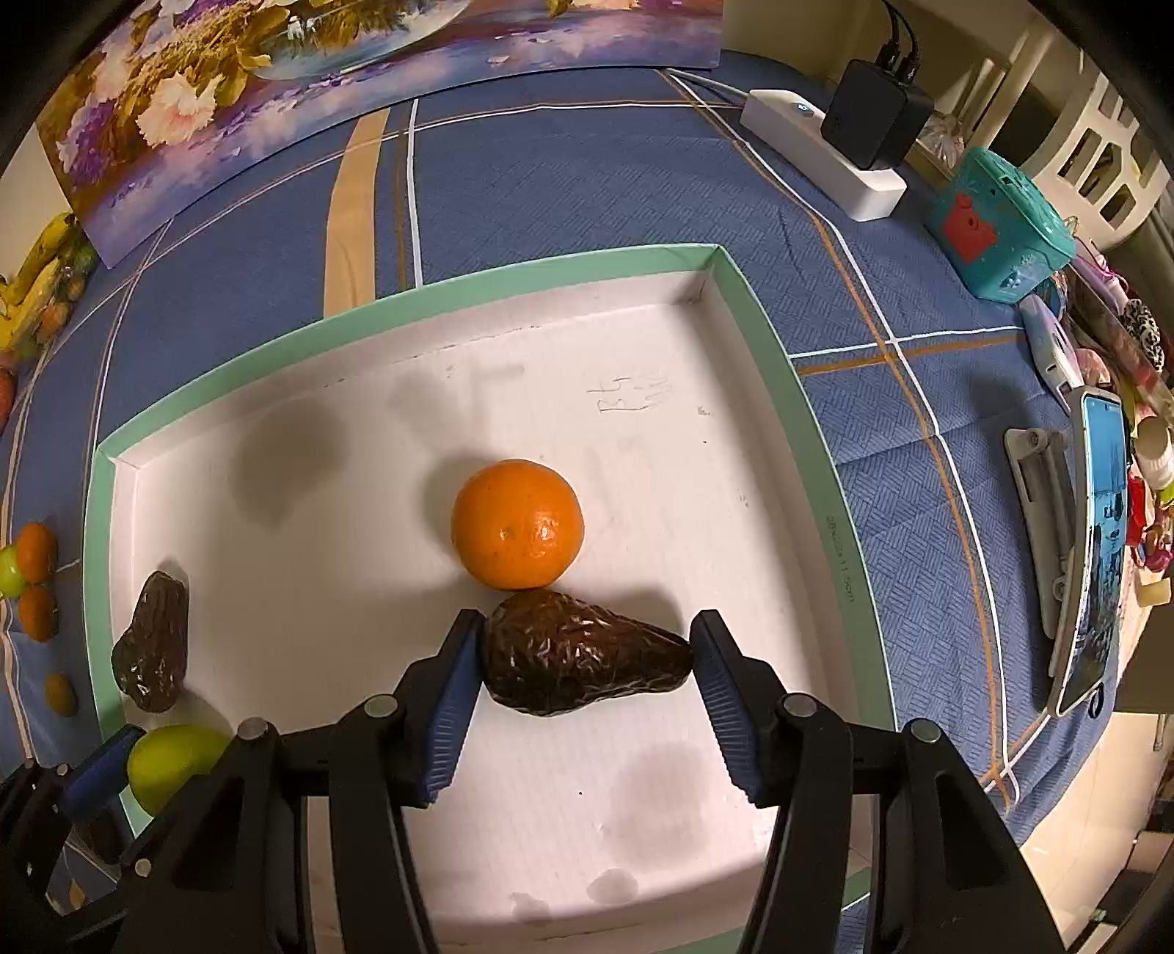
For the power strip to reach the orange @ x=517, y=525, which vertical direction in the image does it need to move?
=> down
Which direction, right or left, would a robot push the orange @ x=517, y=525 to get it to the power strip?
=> right
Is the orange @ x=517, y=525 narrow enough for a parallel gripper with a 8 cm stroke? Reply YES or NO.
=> YES
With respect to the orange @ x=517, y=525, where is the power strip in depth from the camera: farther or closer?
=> farther
